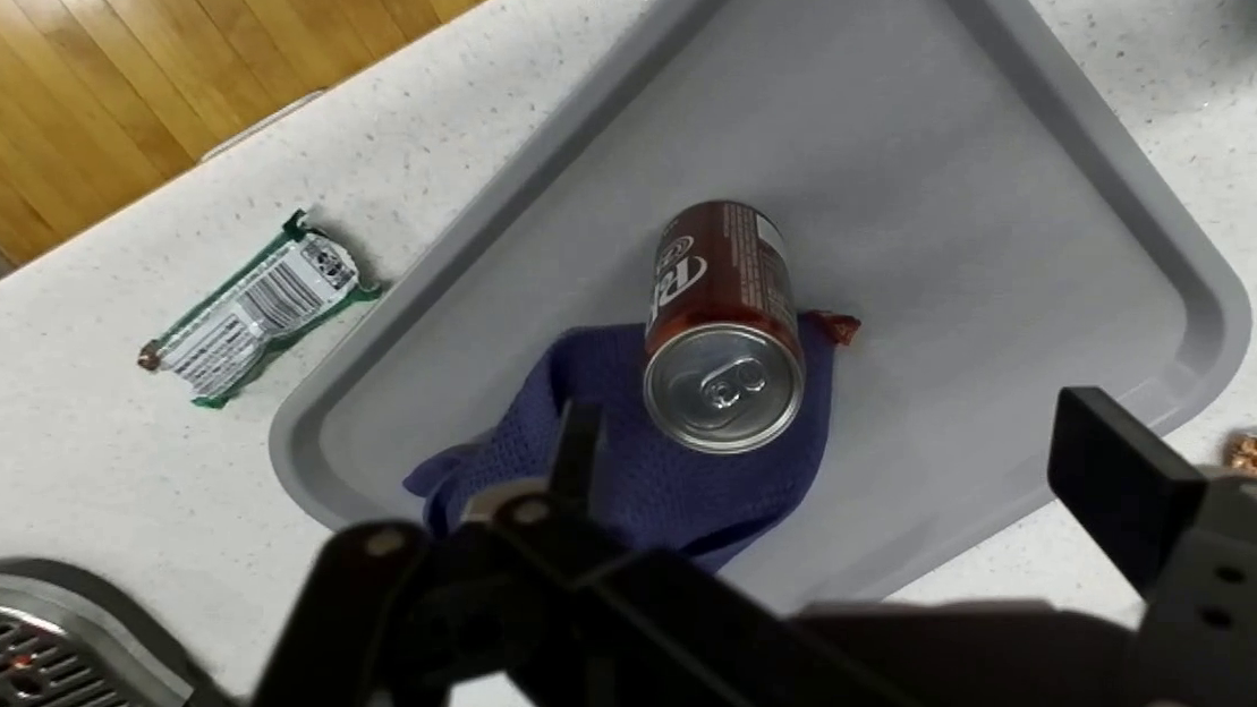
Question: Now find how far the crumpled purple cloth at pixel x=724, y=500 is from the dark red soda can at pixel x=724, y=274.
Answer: approximately 13.6 centimeters

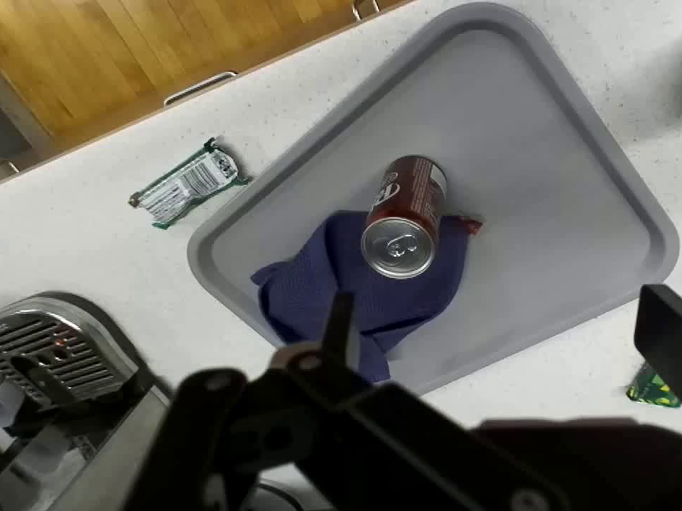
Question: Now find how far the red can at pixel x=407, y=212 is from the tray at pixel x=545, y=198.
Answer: approximately 14.8 centimeters

